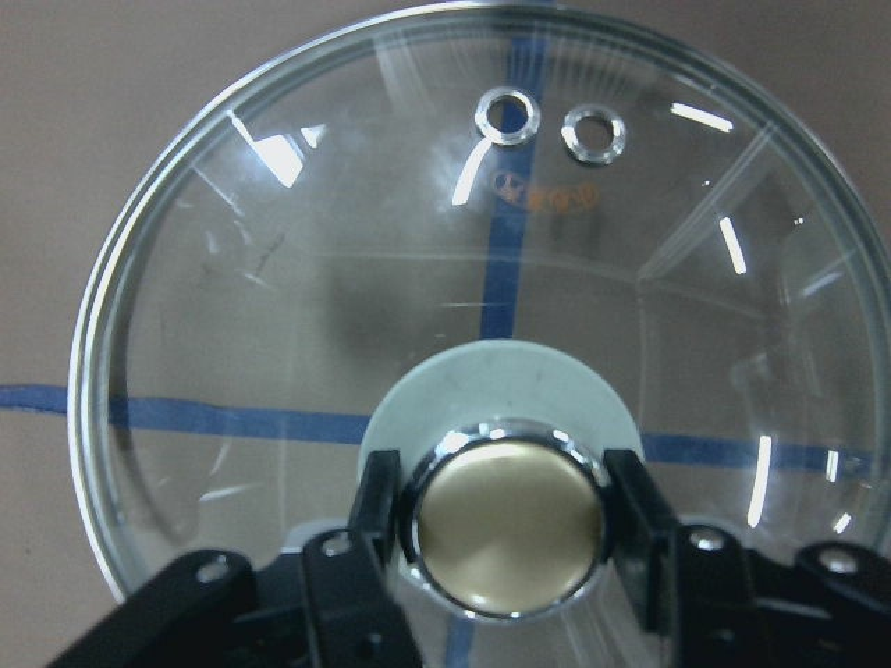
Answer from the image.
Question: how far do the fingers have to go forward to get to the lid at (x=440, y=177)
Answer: Approximately 0.044 m.

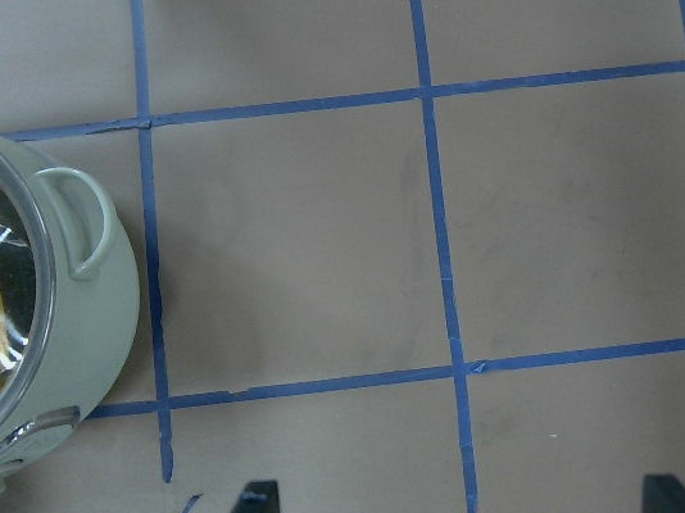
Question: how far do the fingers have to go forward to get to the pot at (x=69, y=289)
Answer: Approximately 0.212 m.

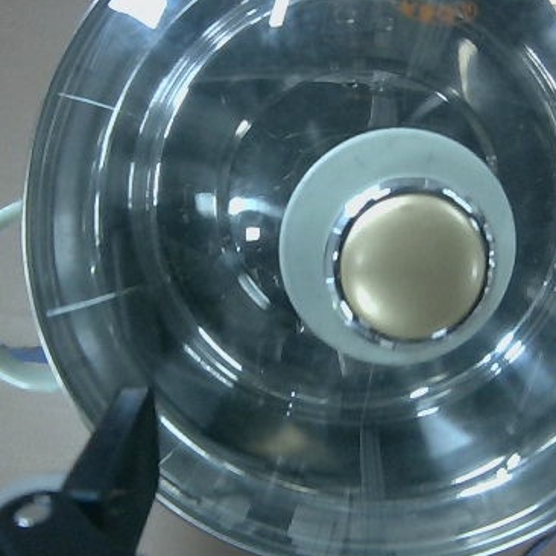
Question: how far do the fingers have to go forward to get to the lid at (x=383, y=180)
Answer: Approximately 0.042 m.

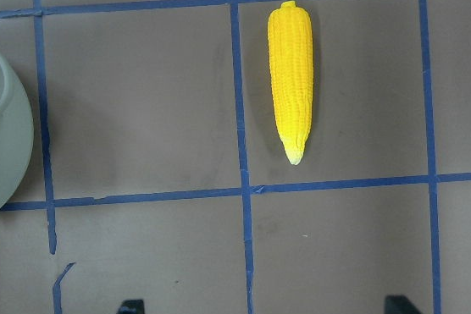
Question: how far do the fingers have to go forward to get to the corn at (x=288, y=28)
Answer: Approximately 0.304 m.

